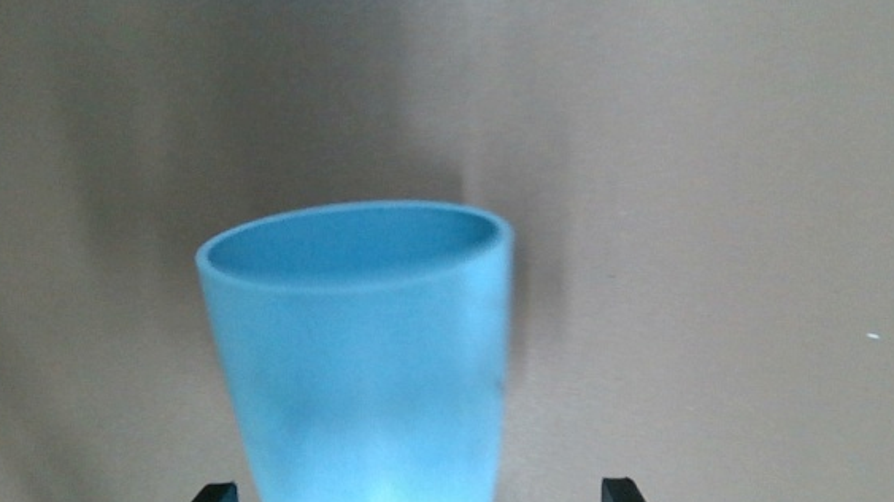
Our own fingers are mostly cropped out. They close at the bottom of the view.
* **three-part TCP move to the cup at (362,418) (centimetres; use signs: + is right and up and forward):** (-1.1, 3.0, -2.6)
